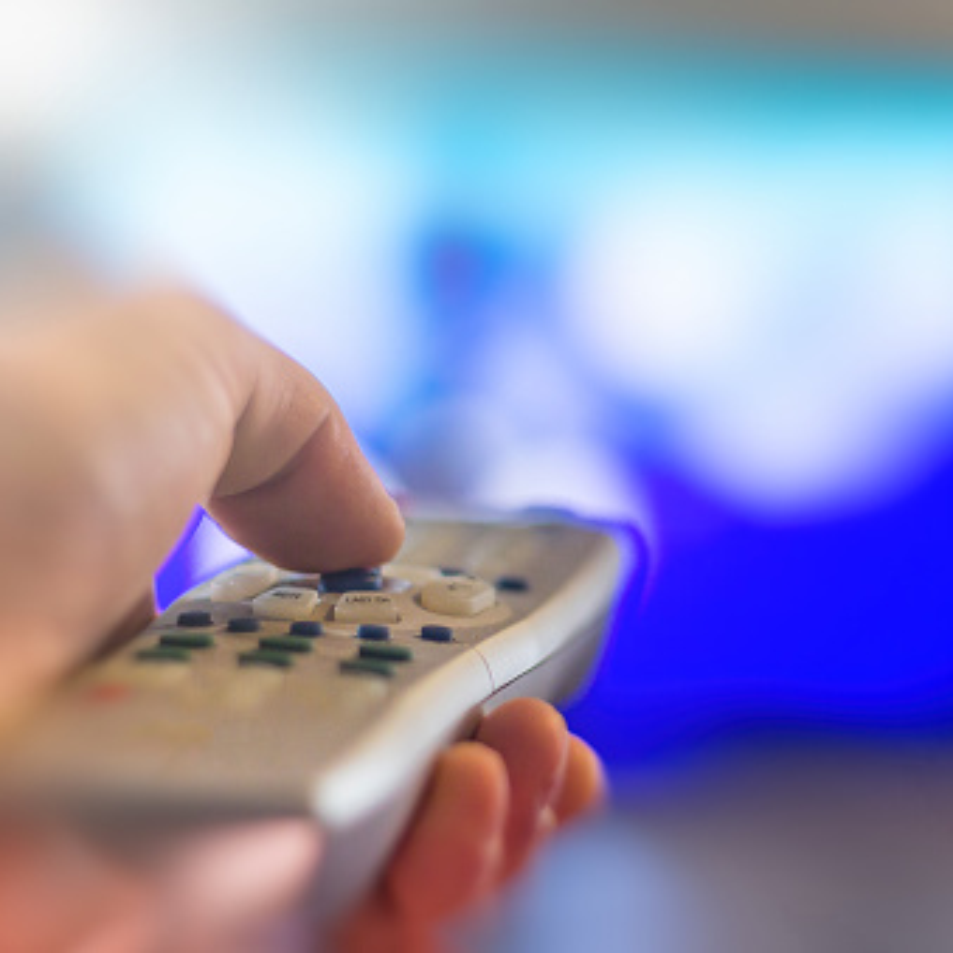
Operator: Tell me which of the spot at pixel column 305, row 459 and the spot at pixel column 139, row 470 is more distant from the lens.
Robot: spot at pixel column 305, row 459
Operator: what's the real distance the spot at pixel column 305, row 459 to the spot at pixel column 111, row 521
(in inches) Number only.
Robot: 2
Operator: Could you estimate how far the spot at pixel column 63, row 546 is from the camera, in inches? Number only.
Robot: 11
Operator: Camera distance of the spot at pixel column 111, row 521, in inches? Number only.
Robot: 11
